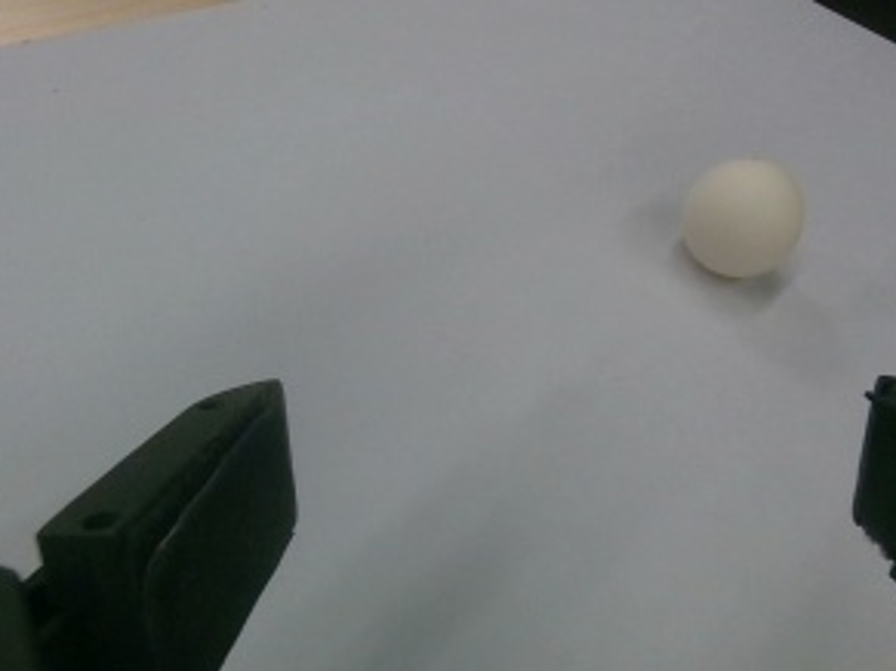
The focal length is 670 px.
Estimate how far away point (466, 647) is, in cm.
14.9
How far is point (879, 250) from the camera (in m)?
0.265
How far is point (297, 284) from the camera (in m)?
0.206
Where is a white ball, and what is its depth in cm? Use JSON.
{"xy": [746, 198], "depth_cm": 21.2}
